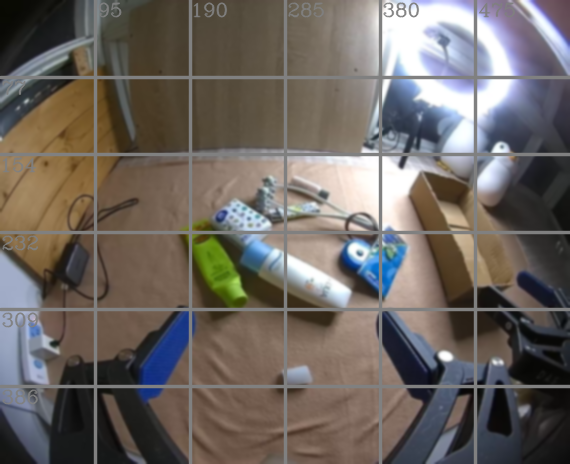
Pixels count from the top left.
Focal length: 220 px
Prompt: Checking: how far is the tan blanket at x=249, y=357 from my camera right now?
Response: That's 229 mm.

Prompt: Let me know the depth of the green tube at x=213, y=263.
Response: Roughly 282 mm.

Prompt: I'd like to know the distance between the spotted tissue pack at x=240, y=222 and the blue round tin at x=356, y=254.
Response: Looks like 170 mm.

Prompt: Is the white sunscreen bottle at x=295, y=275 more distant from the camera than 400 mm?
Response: No

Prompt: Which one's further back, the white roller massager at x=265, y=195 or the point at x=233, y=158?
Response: That's the point at x=233, y=158.

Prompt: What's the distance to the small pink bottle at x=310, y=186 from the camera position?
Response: Close to 374 mm.

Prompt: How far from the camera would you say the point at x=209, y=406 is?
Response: Around 188 mm.

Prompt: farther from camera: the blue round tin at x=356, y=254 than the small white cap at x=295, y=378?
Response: Yes

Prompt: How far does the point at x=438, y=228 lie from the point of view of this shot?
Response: I'd estimate 317 mm.

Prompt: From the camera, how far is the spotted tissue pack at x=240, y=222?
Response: Roughly 302 mm from the viewpoint.

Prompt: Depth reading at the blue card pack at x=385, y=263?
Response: 300 mm, roughly.

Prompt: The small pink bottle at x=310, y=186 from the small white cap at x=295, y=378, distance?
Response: roughly 299 mm

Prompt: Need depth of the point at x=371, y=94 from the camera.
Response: 375 mm from the camera.

